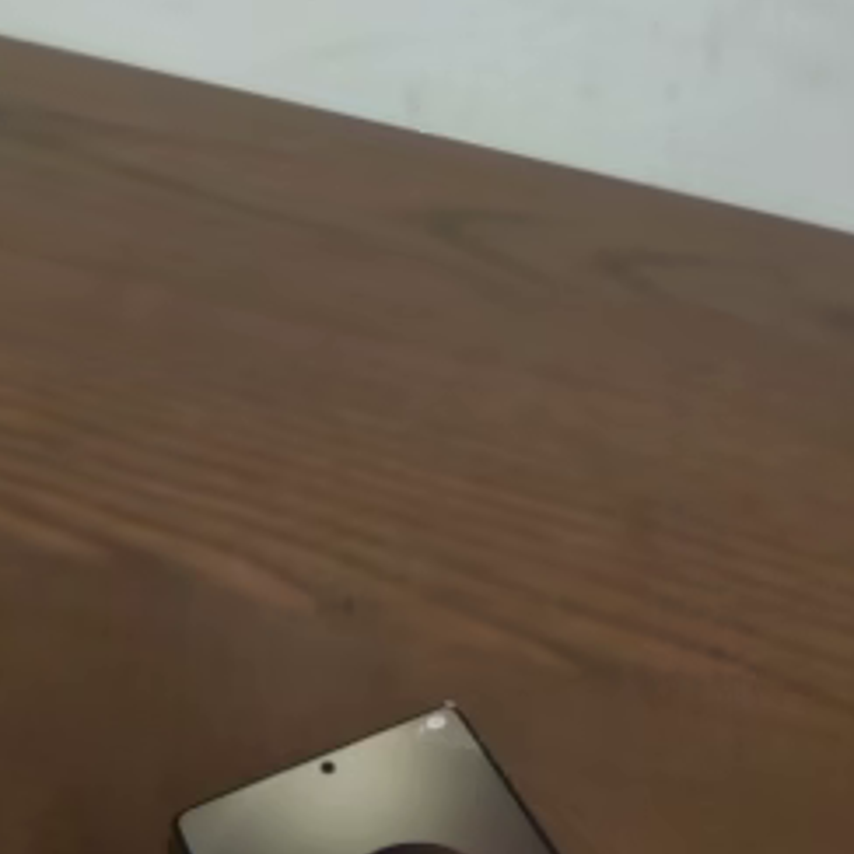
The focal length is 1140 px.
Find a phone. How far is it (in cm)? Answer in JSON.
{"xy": [376, 845], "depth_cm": 25.3}
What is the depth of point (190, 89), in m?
0.609
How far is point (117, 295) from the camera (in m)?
0.432
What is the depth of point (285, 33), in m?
0.601
